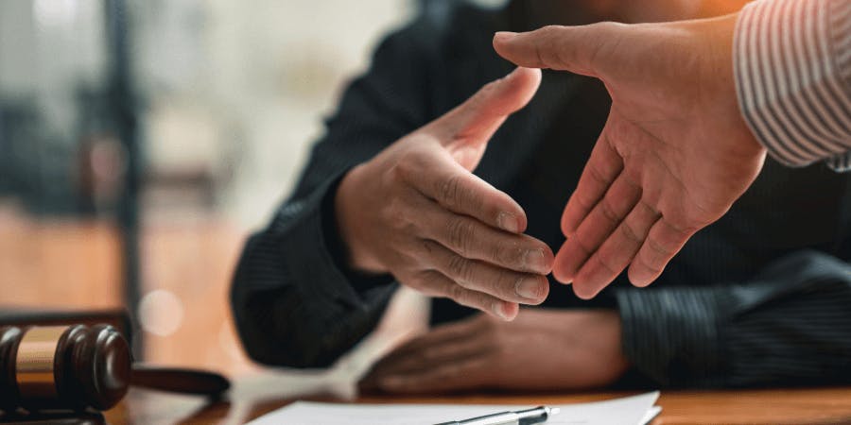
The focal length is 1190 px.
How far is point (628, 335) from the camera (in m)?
0.956
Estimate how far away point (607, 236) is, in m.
0.812
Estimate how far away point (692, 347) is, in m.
0.947
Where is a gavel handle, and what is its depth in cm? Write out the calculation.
Position in the image: (179, 380)
Edge pixels: (132, 375), (230, 385)
Apparent span = √((230 - 132)² + (385 - 375)²) = 99 px
Real span ≈ 7.5 cm
Distance = focal length · real span / apparent span = 1190 · 7.5 / 99 = 90.2 cm
